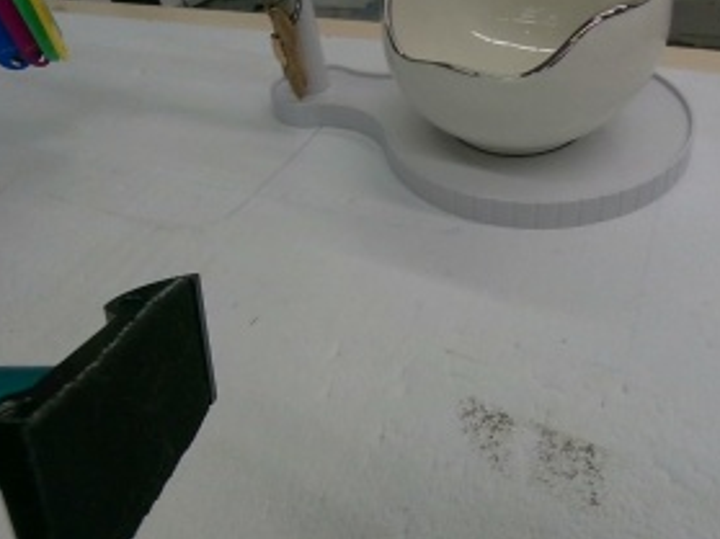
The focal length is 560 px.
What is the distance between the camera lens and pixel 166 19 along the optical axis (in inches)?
21.60

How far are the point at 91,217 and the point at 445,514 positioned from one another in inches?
9.81

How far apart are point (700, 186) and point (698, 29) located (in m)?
1.931

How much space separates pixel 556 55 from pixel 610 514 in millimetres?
168

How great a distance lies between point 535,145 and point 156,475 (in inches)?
8.97

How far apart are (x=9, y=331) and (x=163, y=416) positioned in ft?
0.739

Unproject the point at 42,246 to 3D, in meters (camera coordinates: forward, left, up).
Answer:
(0.308, 0.164, 0.012)

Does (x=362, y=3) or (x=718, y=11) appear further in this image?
(x=362, y=3)

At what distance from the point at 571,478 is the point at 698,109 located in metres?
0.249

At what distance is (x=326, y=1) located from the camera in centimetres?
247.5

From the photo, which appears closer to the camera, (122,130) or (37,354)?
(37,354)

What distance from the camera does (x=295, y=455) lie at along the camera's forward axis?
0.195 metres

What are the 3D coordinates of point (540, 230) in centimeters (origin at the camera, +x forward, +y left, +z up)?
(25.7, -8.5, 1.8)

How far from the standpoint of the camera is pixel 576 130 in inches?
9.76

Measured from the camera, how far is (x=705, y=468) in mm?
166

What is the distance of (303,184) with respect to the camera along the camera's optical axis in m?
0.313

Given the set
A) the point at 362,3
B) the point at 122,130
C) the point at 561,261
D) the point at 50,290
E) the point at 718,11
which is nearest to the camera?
the point at 561,261

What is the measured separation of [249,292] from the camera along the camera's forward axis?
0.845ft

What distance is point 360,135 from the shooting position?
0.341 meters

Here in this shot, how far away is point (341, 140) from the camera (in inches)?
13.43

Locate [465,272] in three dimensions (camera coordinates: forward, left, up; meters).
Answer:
(0.246, -0.047, -0.001)

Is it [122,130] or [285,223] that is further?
[122,130]

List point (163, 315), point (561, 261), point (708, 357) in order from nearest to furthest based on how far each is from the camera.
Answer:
point (163, 315), point (708, 357), point (561, 261)
